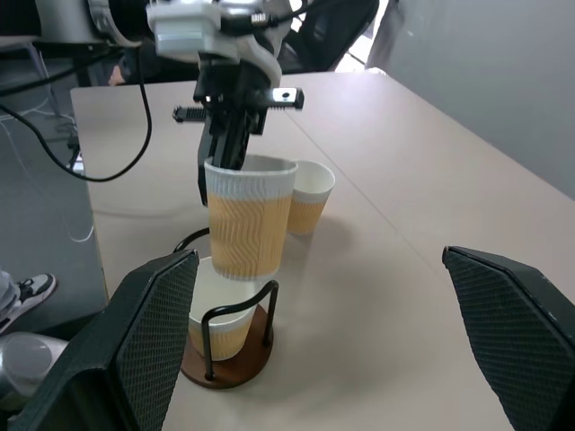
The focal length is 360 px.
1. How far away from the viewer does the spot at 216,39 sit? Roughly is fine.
0.22 m.
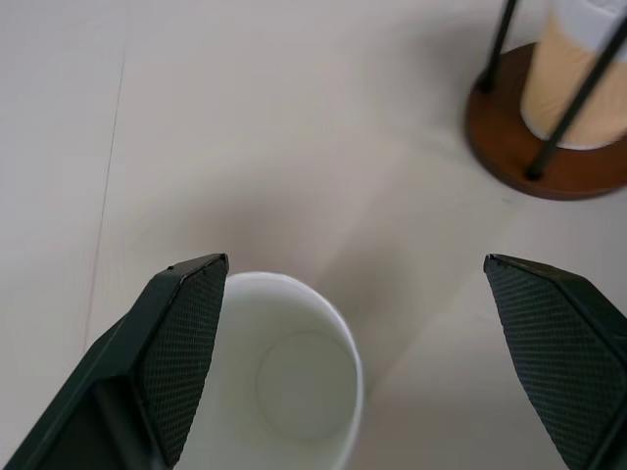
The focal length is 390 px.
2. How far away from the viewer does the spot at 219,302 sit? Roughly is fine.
0.10 m.
